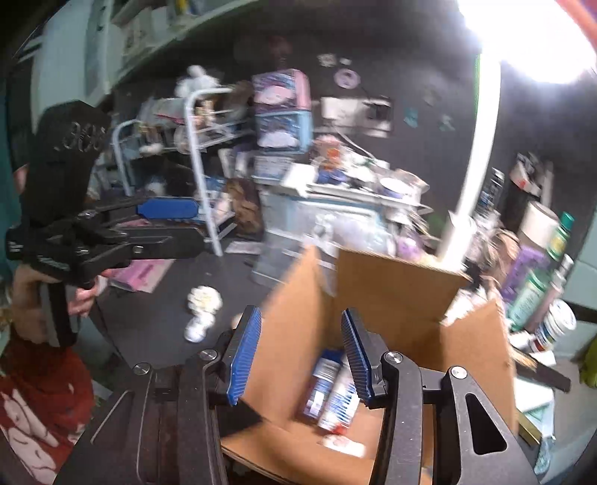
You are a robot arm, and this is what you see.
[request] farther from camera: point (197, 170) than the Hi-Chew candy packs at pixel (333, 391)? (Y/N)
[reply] Y
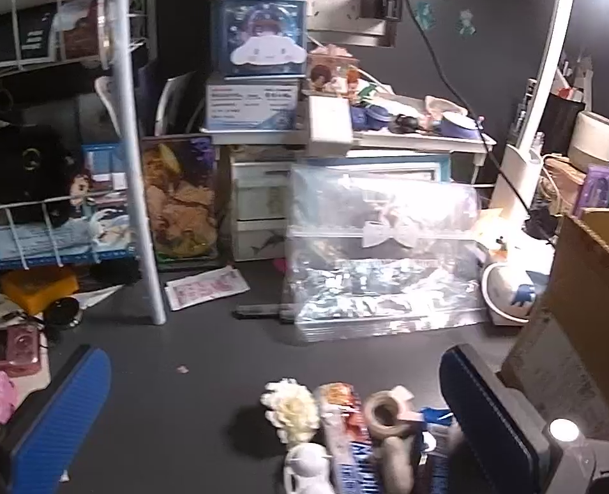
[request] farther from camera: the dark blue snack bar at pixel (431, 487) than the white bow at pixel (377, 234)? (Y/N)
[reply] N
